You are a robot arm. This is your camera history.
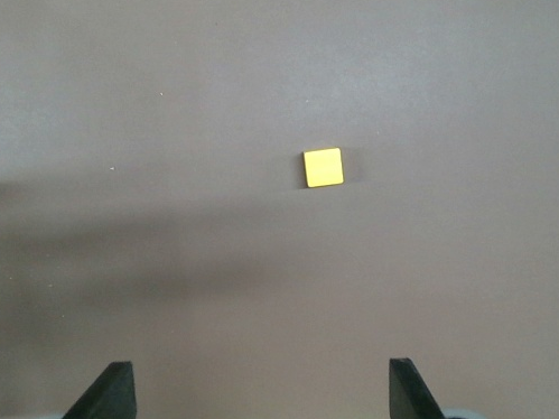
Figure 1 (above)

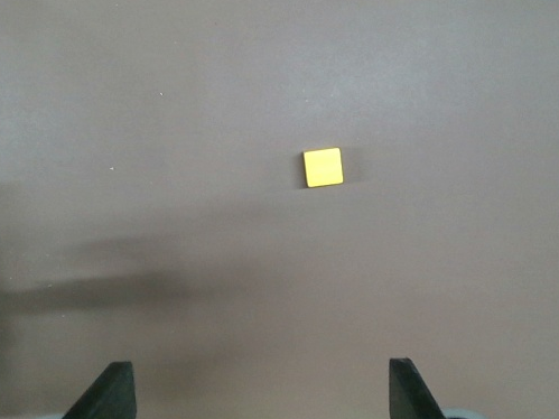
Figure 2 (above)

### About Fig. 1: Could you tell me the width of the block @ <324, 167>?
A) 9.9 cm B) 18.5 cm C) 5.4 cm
C) 5.4 cm

